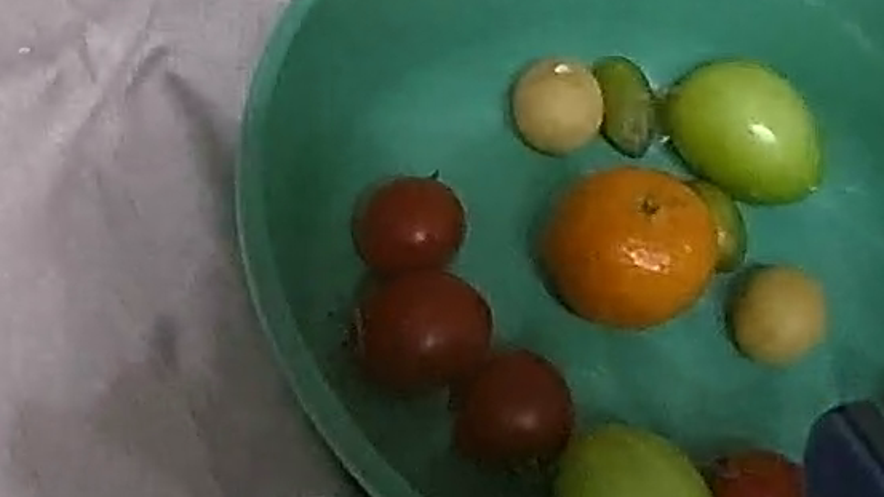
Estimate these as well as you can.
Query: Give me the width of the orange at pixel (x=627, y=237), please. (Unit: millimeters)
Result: Approximately 46 millimeters.
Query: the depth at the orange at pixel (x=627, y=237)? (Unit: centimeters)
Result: Approximately 23.8 centimeters.
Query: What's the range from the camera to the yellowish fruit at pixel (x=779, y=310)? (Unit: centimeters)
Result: Approximately 24.5 centimeters.
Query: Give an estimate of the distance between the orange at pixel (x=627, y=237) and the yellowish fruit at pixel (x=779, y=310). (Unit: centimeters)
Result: Approximately 5.0 centimeters.
